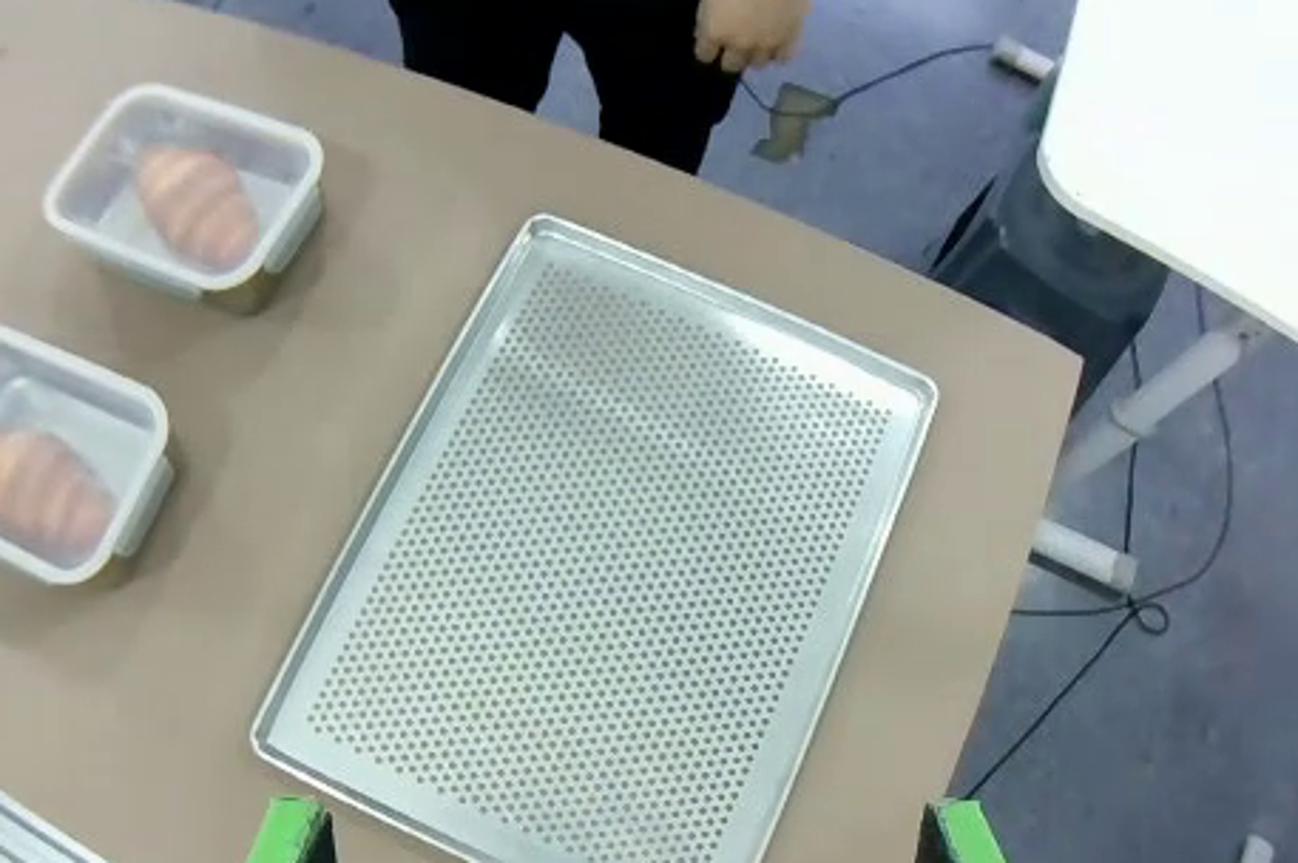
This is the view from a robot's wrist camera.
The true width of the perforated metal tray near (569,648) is 0.308 metres.
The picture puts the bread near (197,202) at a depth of 0.691 metres.
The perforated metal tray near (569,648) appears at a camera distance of 0.620 metres.
